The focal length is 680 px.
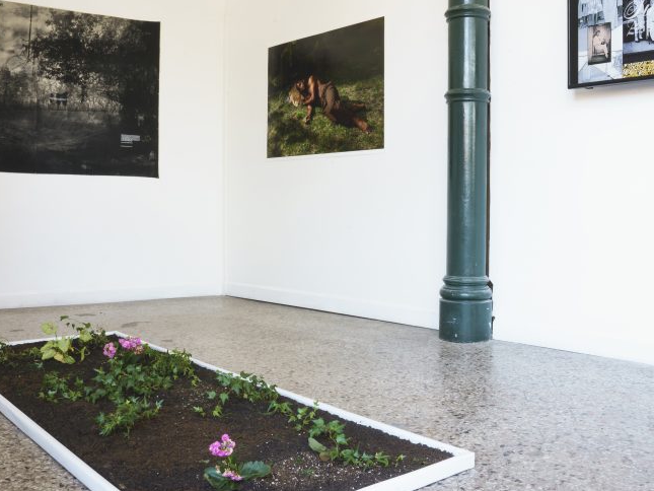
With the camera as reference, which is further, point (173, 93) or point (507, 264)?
point (173, 93)

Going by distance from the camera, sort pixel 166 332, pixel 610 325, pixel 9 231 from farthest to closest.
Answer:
pixel 9 231 → pixel 166 332 → pixel 610 325

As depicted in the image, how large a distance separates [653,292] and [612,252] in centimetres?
30

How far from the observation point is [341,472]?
1.87 metres

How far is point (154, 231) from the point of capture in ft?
20.1

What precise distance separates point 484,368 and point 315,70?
2997 millimetres

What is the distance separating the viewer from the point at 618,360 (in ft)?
11.4

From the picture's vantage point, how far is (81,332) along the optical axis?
3.63 meters

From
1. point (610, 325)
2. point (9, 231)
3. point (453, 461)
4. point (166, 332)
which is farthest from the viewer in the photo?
point (9, 231)

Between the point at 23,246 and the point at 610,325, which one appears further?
the point at 23,246

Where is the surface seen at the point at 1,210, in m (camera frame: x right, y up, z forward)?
(-2.55, 0.28, 5.49)

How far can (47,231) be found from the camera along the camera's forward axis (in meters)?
5.66

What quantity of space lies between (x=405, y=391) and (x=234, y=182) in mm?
3846

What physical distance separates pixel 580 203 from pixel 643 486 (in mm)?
2126

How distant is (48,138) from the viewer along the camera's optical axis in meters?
5.67

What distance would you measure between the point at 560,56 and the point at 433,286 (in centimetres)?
163

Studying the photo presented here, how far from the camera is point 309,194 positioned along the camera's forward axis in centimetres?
547

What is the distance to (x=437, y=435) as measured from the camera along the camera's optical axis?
7.41 feet

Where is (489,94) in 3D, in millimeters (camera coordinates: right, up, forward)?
(962, 892, 3978)

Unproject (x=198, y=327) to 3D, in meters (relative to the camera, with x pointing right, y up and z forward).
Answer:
(-0.85, -0.54, 4.58)

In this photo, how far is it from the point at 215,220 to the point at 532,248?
3370 mm

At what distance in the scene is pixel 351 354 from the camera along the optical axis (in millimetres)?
3645

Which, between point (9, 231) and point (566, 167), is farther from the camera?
point (9, 231)
